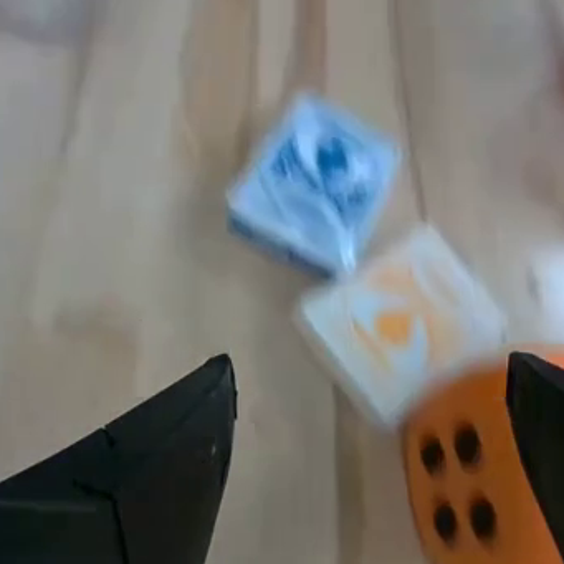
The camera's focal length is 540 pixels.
**Question:** Looking at the image, how far left or right of the fingertips is the blue card pack at (306,197), in metres? Roughly is fine.
**Answer:** Left by 0.02 metres

**Question:** my fingertips and the white-orange card pack at (406,320), less than 0.095 metres apart? Write 1 for yes and 0 for no.
**Answer:** 0

**Question:** Give the along-axis distance from the fingertip plane to the blue card pack at (306,197). Measure in metres. Roughly is fine.
**Answer:** About 0.17 metres

